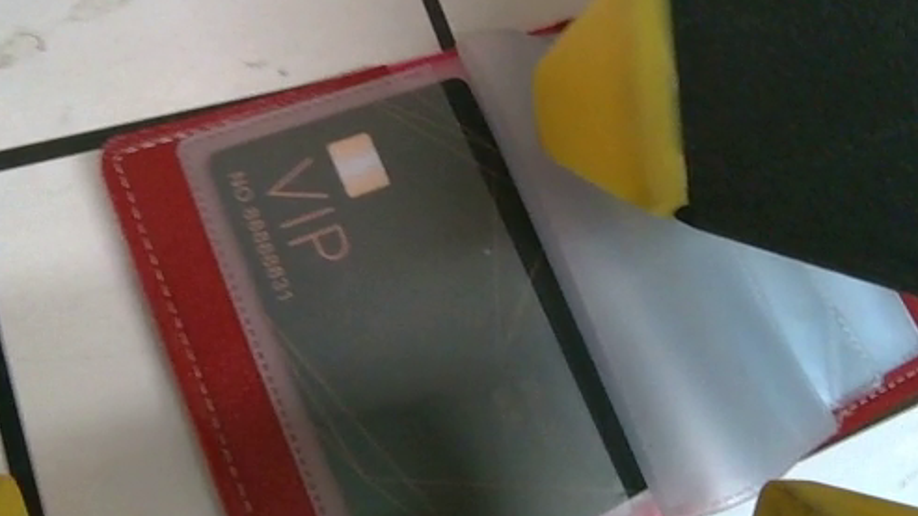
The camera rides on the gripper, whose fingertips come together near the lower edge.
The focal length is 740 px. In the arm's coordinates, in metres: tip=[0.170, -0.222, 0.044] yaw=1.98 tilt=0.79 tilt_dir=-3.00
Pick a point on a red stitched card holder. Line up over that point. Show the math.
Red stitched card holder: at (421, 451)
Going straight down, the gripper lands at: (336, 502)
Gap right in the image ~ 0.015 m
Gap up in the image ~ 0.008 m
Image right, in the arm's axes = (cos(yaw), sin(yaw)) = (cos(1.98), sin(1.98)) = (-0.398, 0.917)
Image up, in the arm's axes = (-sin(yaw), cos(yaw)) = (-0.917, -0.398)
Move = gap right * image right + gap up * image up = 0.015 * (-0.398, 0.917) + 0.008 * (-0.917, -0.398) = (-0.013, 0.011) m
New position = tip + move = (0.170, -0.222) + (-0.013, 0.011) = (0.157, -0.211) m
Length of the move = sqrt((-0.013)**2 + 0.011**2) = 0.017 m
Lined up before moving (within 0.02 m)? 0.017 < 0.02, so yes
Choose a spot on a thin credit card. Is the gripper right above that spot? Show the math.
Thin credit card: at (459, 410)
Going straight down, the gripper lands at: (336, 502)
Gap right in the image ~ 0.022 m
Gap up in the image ~ 0.016 m
Image right, in the arm's axes = (cos(yaw), sin(yaw)) = (cos(1.98), sin(1.98)) = (-0.398, 0.917)
Image up, in the arm's axes = (-sin(yaw), cos(yaw)) = (-0.917, -0.398)
Move = gap right * image right + gap up * image up = 0.022 * (-0.398, 0.917) + 0.016 * (-0.917, -0.398) = (-0.023, 0.014) m
New position = tip + move = (0.170, -0.222) + (-0.023, 0.014) = (0.147, -0.208) m
Length of the move = sqrt((-0.023)**2 + 0.014**2) = 0.027 m
Lined up (within 0.02 m)? 0.027 >= 0.02, so no
